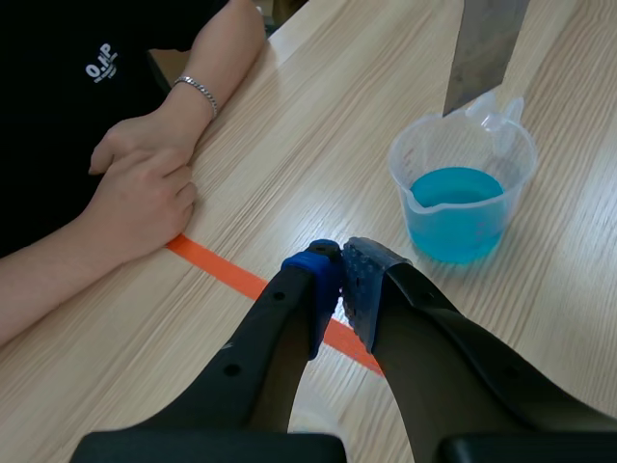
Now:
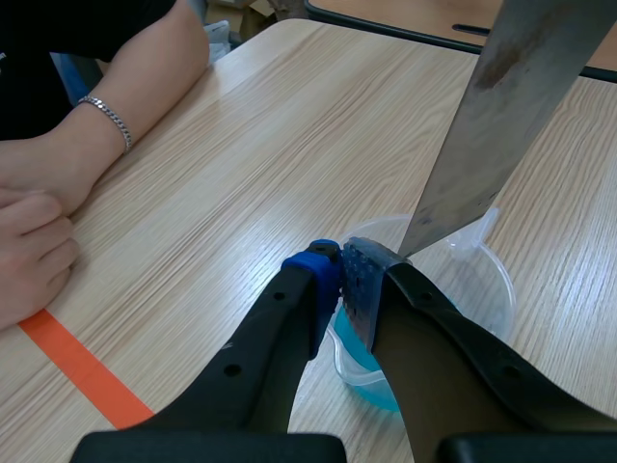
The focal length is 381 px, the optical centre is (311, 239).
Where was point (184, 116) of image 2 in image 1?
[253, 84]
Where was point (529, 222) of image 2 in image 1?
[561, 121]
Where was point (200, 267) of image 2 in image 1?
[290, 191]
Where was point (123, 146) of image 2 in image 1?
[212, 113]
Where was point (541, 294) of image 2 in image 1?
[572, 173]
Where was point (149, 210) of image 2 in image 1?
[242, 158]
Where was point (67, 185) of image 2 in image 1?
[179, 146]
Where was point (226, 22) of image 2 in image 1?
[259, 8]
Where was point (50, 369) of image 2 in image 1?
[195, 271]
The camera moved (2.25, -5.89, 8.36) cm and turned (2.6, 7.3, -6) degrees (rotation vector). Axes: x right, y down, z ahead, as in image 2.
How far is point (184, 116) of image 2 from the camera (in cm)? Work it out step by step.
Same point in image 1: (253, 84)
Lens distortion: small
Corrected for the turn = (253, 84) rotated by (-2.6, -7.3, 6) degrees = (220, 92)
Disparity in x = 220 - 184 = 36 px
Pixels from centre = 220 - 311 = -91 px
Depth = (focal length * move right - pixels from centre * move ahead) / disparity = (381 * 2.25 - (-91) * 8.36) / 36 = (857.25 - (-760.76)) / 36 = 1618.01 / 36 = 44.9 cm
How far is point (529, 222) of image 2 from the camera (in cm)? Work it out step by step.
Same point in image 1: (561, 121)
Lens distortion: small
Corrected for the turn = (561, 121) rotated by (-2.6, -7.3, 6) degrees = (503, 169)
Disparity in y = 169 - 222 = -53 px
Pixels from centre = 169 - 239 = -70 px
Depth = (focal length * move down - pixels from centre * move ahead) / disparity = (381 * (-5.89) - (-70) * 8.36) / (-53) = (-2244.09 - (-585.2)) / (-53) = -1658.89 / (-53) = 31.3 cm
